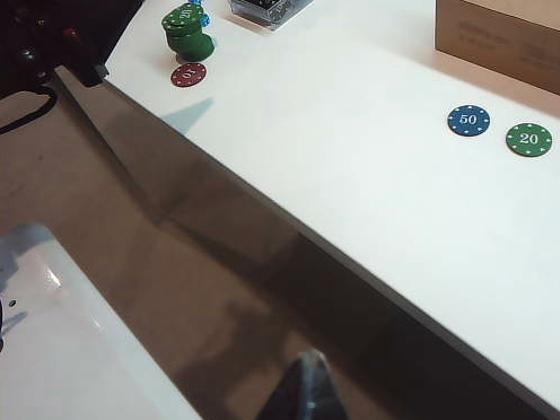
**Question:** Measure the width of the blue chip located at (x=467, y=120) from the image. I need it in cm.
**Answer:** 4 cm

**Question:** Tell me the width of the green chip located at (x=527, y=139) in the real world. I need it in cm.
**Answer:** 4 cm

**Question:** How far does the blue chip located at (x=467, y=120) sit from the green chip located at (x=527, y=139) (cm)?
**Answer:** 6 cm

